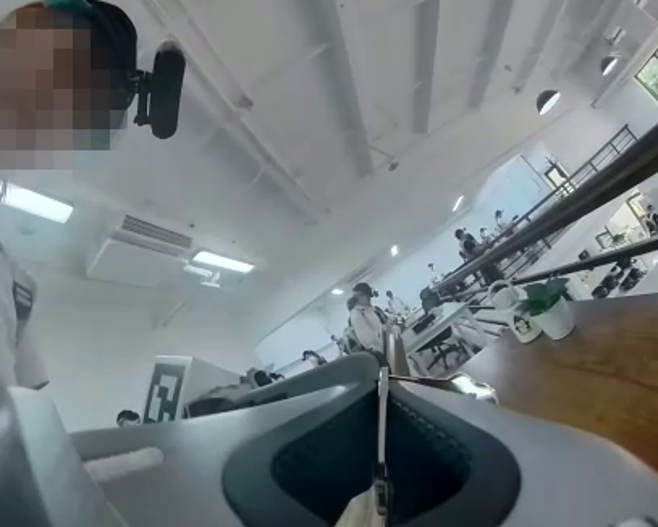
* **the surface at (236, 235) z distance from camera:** 3.97 m.
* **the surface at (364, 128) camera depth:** 3.33 m.
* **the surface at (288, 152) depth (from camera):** 3.18 m.
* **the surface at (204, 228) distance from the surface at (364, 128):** 2.73 m.
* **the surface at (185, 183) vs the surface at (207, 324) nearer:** The surface at (185, 183).
